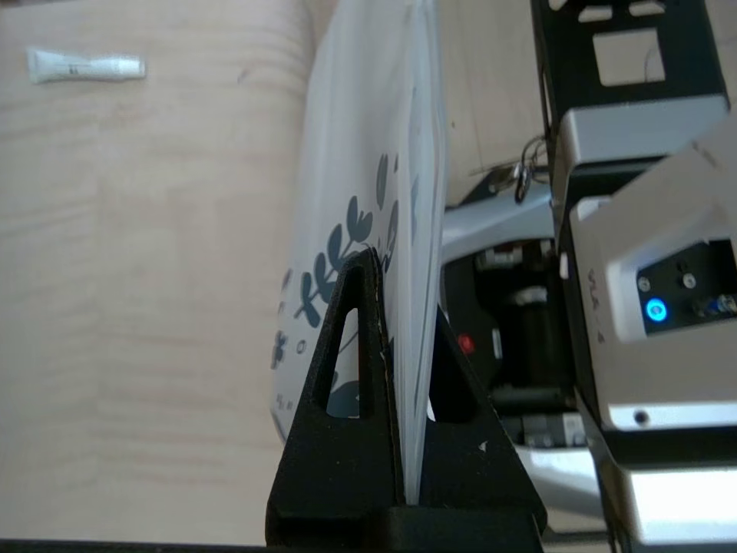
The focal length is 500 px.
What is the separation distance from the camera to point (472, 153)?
111.7cm

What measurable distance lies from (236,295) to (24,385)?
12.1 centimetres

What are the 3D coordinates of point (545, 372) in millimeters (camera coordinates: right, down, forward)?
(264, 144, 763)

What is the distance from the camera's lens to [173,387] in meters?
0.252

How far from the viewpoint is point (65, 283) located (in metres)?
0.261

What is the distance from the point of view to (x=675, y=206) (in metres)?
0.309

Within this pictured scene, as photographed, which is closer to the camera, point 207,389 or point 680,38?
point 207,389

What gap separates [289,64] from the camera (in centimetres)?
30.2

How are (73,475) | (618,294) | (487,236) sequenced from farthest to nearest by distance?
(487,236) → (618,294) → (73,475)

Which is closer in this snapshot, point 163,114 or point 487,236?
point 163,114

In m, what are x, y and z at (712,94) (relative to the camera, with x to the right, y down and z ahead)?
(0.311, -0.165, 0.470)

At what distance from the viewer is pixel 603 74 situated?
1.624ft

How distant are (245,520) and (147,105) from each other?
0.238 m

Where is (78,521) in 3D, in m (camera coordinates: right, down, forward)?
(-0.144, 0.122, 0.234)

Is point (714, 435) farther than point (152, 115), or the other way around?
point (714, 435)

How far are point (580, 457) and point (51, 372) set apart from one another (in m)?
0.666

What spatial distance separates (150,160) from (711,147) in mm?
305

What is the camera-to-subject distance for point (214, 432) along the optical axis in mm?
248

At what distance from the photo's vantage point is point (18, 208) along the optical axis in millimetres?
268

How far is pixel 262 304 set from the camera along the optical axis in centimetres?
26.5

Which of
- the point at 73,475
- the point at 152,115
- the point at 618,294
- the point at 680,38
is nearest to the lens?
the point at 73,475

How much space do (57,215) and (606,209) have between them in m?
0.381
